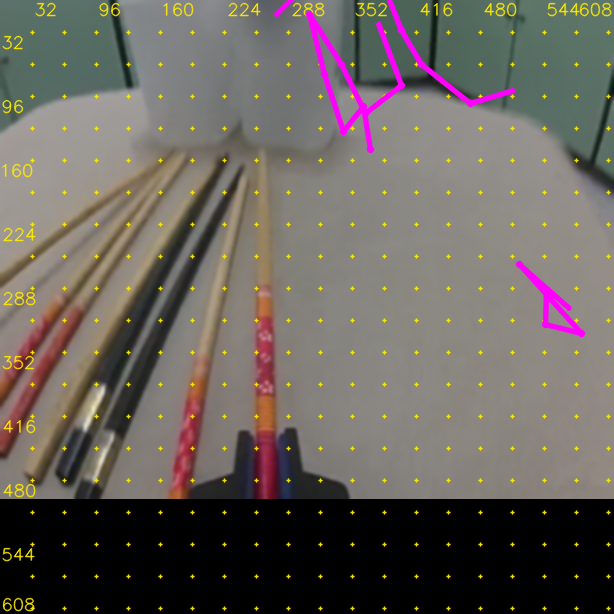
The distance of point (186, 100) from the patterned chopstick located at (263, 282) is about 17.7 cm.
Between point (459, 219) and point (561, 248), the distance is 6.3 cm.
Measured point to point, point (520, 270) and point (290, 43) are 18.8 cm apart.
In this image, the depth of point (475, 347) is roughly 17.5 cm.
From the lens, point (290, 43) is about 26.5 cm away.
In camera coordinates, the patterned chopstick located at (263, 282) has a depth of 20.1 cm.
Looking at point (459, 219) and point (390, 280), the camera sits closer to point (390, 280).
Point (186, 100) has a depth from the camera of 30.9 cm.
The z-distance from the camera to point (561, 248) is 23.0 cm.
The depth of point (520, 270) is 21.5 cm.
